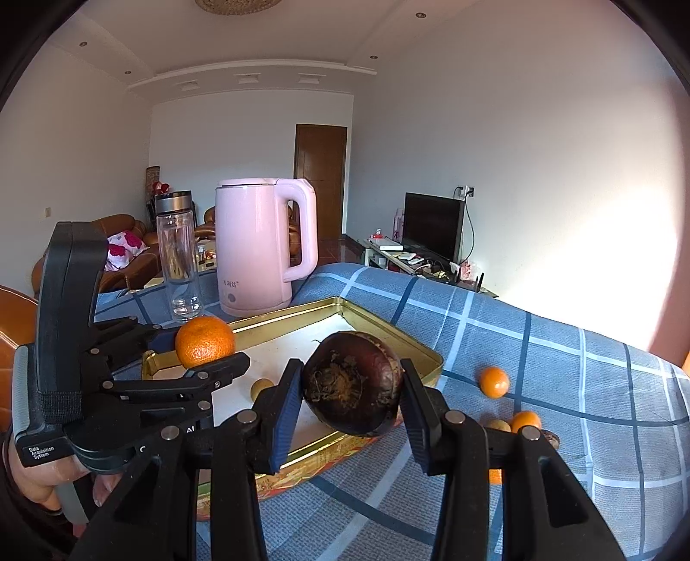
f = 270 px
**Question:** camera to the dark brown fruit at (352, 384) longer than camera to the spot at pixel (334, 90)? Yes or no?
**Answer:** No

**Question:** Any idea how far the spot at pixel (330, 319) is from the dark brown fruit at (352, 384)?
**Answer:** 0.298 m

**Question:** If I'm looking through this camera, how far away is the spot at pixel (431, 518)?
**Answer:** 0.143 m

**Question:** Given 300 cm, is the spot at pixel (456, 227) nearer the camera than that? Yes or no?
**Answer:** Yes

